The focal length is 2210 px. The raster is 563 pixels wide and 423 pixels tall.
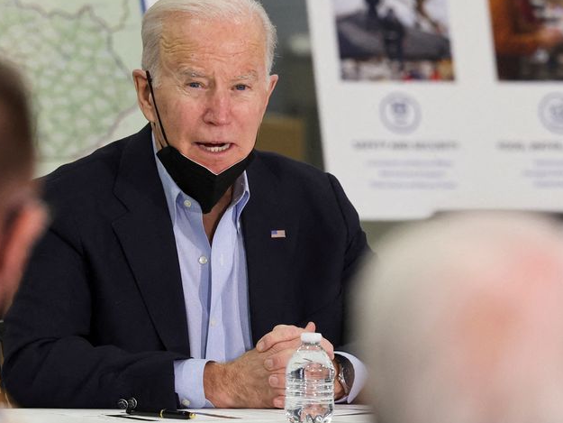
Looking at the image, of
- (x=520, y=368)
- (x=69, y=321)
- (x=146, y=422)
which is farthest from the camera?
(x=69, y=321)

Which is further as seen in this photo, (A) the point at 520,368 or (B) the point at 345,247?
(B) the point at 345,247

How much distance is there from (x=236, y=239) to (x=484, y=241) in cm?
414

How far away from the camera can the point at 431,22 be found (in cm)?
936

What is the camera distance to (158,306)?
4.96m

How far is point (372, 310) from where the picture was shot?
1.16 meters

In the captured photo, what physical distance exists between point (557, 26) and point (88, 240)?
16.4ft

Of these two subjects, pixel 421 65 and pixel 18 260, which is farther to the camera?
pixel 421 65

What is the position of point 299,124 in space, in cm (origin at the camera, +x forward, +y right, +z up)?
(910, 7, 36)

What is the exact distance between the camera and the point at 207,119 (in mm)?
5236

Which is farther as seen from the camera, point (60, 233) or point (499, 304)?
point (60, 233)

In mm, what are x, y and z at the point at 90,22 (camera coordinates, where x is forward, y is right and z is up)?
(8694, -752, 742)

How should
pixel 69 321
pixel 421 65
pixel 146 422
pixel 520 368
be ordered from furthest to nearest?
pixel 421 65 → pixel 69 321 → pixel 146 422 → pixel 520 368

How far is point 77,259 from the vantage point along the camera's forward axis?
4973 millimetres

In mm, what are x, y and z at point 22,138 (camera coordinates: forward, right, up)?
(1323, -155, 44)

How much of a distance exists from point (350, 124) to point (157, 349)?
4.32m

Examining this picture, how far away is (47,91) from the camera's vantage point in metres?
8.53

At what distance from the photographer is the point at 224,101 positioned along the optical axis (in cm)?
522

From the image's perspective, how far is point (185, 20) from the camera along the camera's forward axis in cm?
526

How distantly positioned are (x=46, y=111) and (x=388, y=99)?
156cm

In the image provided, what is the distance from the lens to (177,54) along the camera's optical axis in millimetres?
5321

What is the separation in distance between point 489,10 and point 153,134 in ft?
14.0

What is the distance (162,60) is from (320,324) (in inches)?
30.1
